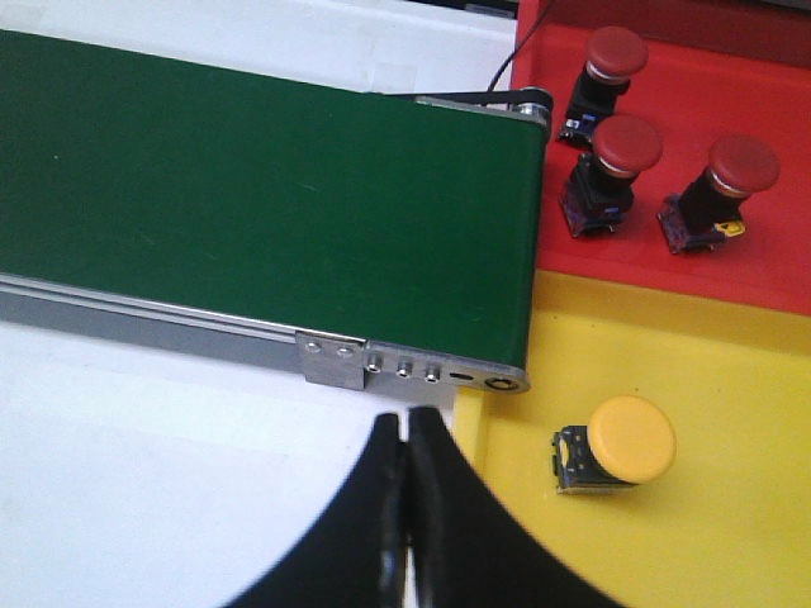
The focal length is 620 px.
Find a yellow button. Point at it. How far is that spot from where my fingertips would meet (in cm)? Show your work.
Where the fingertips would meet: pixel (417, 460), depth ≈ 11.7 cm
Yellow button: pixel (631, 437), depth ≈ 27.1 cm
Forward = object depth - fingertip depth = 27.1 - 11.7 = 15.4 cm
Right of the fingertips ≈ 9.6 cm
Down from the fingertips ≈ 3.2 cm
Distance = √(forward² + right² + down²) = √(15.4² + 9.6² + 3.2²) = 18.4 cm
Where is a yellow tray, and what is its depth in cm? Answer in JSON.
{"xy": [714, 535], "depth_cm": 32.7}
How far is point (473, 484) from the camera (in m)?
0.086
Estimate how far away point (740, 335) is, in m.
0.372
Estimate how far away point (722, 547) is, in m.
0.325
